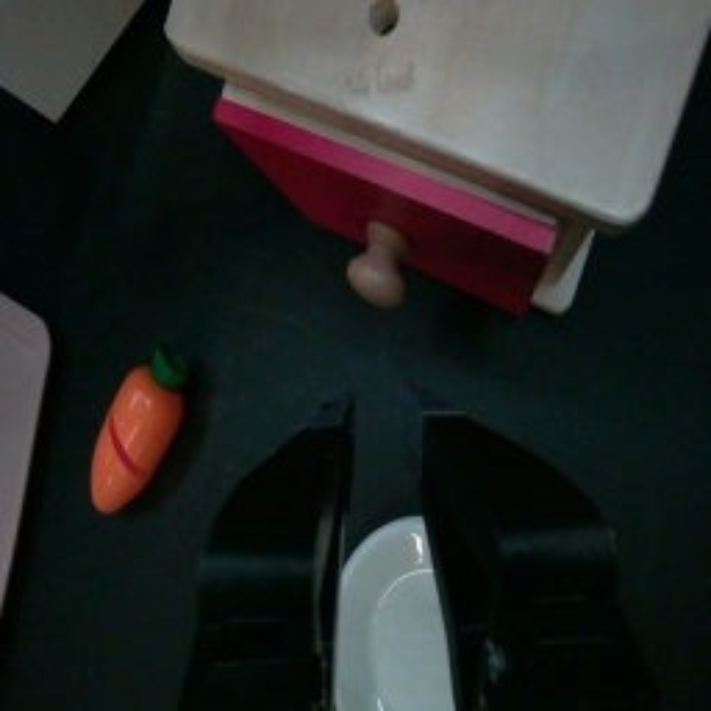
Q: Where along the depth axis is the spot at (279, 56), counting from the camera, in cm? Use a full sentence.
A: The camera sees the spot at (279, 56) at a depth of 14 centimeters.
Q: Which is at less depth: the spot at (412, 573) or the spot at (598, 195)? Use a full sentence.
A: Weighing the spot at (412, 573) against the spot at (598, 195) for camera distance, the nearer is the spot at (598, 195).
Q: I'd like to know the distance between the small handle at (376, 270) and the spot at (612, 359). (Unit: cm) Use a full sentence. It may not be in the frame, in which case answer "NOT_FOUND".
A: From the small handle at (376, 270) to the spot at (612, 359) it is 12 centimeters.
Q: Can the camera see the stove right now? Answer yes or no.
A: No
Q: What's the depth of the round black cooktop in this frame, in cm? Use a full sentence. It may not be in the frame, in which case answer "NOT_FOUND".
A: NOT_FOUND
